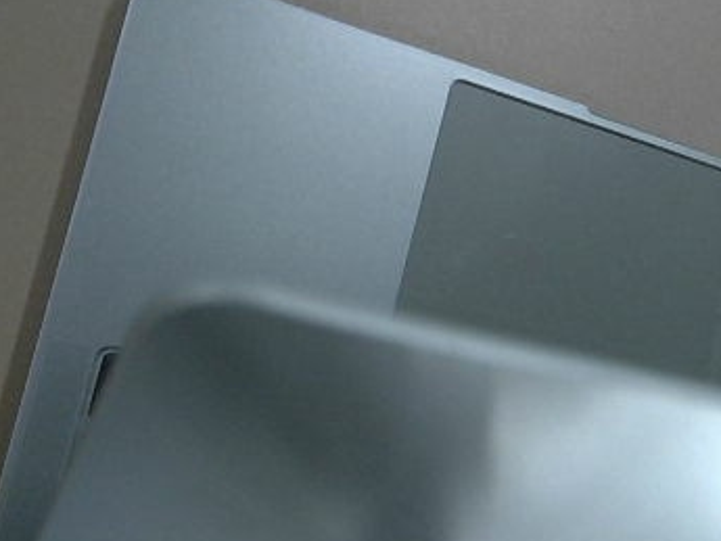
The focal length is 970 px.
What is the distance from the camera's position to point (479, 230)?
0.264 meters

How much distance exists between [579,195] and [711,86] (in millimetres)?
61

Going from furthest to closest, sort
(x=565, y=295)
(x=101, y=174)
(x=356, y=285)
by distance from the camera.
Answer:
(x=565, y=295) → (x=356, y=285) → (x=101, y=174)

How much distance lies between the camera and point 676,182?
0.284m

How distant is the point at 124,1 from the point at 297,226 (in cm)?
7.0

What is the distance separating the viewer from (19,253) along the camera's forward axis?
232 millimetres

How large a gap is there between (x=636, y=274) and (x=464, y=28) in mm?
87

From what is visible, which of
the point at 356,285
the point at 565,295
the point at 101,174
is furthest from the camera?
the point at 565,295

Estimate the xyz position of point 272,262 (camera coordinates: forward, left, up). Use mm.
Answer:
(245, 22, 2)

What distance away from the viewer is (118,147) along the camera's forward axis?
23.0 cm

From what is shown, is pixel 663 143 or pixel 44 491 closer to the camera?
pixel 44 491

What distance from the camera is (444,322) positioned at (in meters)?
0.262

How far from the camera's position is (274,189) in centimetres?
24.4

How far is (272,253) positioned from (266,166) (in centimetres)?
2.2

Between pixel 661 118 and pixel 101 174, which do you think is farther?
pixel 661 118

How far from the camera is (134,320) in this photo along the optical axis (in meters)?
0.235

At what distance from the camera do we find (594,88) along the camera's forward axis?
0.922 ft

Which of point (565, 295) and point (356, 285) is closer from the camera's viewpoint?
point (356, 285)

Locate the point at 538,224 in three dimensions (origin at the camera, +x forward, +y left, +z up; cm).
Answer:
(27.0, -4.9, 1.3)

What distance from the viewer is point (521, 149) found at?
0.873ft

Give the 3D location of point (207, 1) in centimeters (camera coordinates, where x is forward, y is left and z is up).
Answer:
(23.4, 3.7, 6.6)

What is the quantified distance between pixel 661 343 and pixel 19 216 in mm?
182

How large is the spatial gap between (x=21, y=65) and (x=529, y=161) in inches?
5.27
